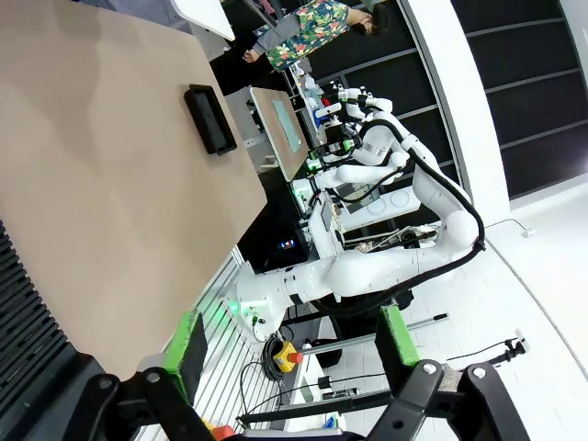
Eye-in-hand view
[request] Could you estimate how far pixel 192,137 is from the camera (mm)? Just the number.
[reply] 722
[request] Could you estimate how far pixel 455,215 is from the camera (mm)? Just the number.
[reply] 810
[request] Estimate the true distance between pixel 103,344 and pixel 493,412. Answer in mm. Just the number.
[reply] 400
[request] Camera-to-pixel 548,109 range (mm)? Just the number.
[reply] 3834
[request] Assess if pixel 493,412 is at a larger distance from the camera than pixel 532,314.
[reply] No.
[request] If you stretched a string from pixel 532,314 straight to pixel 192,137, how long would it be (mm)? Just the number.
[reply] 3313
[request] Could you check if pixel 537,21 is closer to the camera than 7000 mm?
[reply] Yes.
[request] Let me know the depth of pixel 103,344. Answer in mm. Just the number.
[reply] 340
